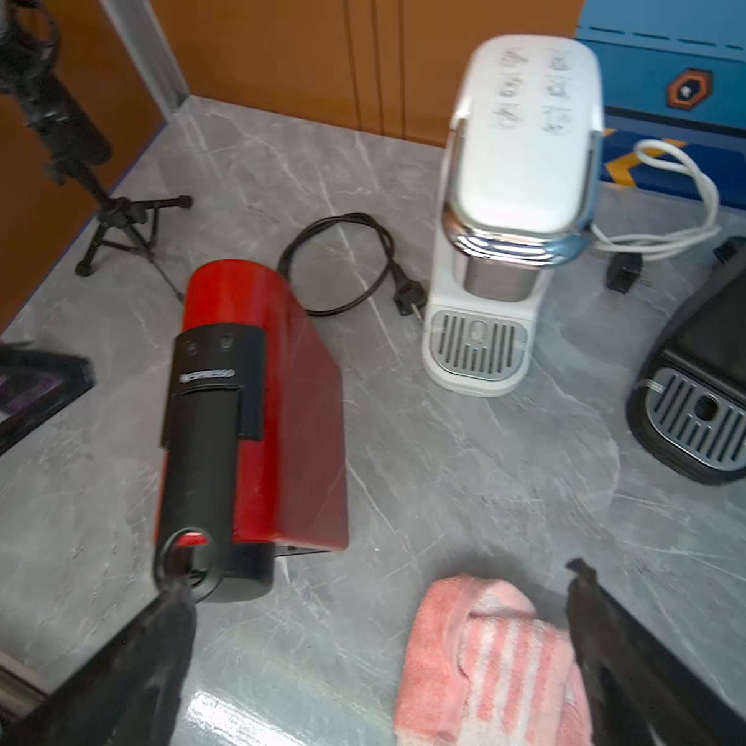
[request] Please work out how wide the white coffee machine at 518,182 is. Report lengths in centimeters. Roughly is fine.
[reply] Approximately 9 cm.
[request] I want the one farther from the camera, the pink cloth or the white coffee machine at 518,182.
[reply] The pink cloth.
